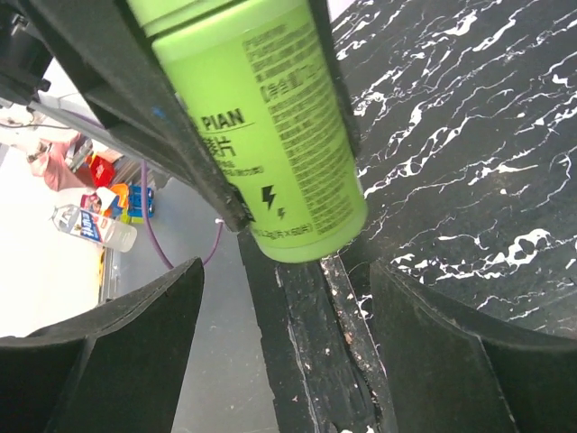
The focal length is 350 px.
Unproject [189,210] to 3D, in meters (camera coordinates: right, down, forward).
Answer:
(-0.208, -0.020, 0.743)

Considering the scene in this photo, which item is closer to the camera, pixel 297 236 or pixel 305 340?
pixel 297 236

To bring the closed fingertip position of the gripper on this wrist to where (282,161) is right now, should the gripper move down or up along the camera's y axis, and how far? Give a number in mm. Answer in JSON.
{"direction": "up", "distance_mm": 38}

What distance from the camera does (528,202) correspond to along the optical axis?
1.125 feet

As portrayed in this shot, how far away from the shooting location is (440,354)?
0.080 m

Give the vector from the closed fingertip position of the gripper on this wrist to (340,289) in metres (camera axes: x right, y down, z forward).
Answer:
(0.066, 0.067, 0.297)

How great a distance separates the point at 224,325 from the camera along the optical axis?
55.0 centimetres

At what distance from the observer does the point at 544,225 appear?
12.89 inches

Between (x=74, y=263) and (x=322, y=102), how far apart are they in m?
2.763

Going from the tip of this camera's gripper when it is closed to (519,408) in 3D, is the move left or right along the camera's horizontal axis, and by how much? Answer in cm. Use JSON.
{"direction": "right", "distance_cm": 3.9}

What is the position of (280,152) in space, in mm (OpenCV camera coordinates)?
(-3, -21, 109)

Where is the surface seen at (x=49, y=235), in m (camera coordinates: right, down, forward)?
(-1.619, 0.106, 2.362)

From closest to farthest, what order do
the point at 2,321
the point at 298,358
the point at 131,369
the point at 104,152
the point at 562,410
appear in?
the point at 562,410 → the point at 131,369 → the point at 298,358 → the point at 104,152 → the point at 2,321

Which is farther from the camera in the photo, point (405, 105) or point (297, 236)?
point (405, 105)

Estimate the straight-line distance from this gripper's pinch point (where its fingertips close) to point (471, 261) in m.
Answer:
0.280

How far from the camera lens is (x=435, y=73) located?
1.542ft

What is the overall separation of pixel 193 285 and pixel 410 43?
1.721ft

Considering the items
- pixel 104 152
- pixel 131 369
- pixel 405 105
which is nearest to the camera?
pixel 131 369

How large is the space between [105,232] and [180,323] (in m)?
0.780

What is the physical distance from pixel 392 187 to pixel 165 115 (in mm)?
377

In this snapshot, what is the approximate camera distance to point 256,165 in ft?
0.367

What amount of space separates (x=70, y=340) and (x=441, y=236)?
382 millimetres

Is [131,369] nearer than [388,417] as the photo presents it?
Yes

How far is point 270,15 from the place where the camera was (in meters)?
0.094

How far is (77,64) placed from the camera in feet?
0.441

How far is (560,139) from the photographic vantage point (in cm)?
34.5

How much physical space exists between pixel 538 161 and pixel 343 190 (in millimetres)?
328
